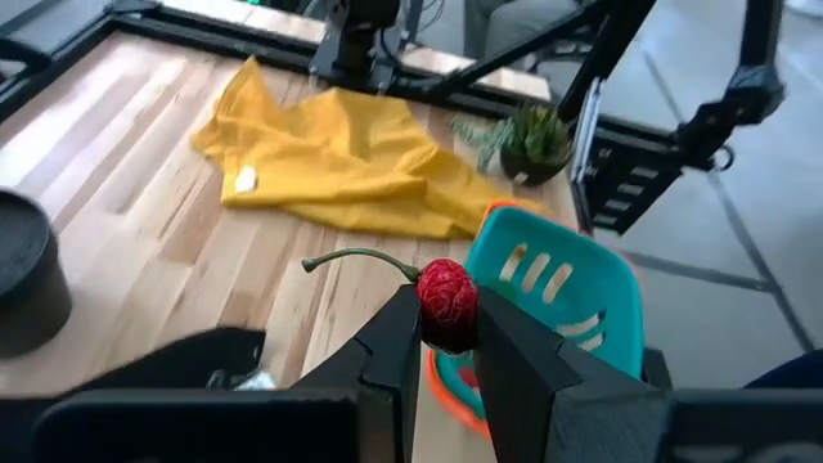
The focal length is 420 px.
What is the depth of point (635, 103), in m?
2.682
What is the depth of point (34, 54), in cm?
51.8
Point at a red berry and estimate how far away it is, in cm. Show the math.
Position in the image: (446, 290)
Endpoints: (446, 257), (446, 351)
Size in pixels = 351 - 257 = 94 px
True size ≈ 2.3 cm
Depth = focal length * true size / size in pixels = 420 * 2.3 / 94 = 10.3 cm
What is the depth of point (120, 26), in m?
0.632
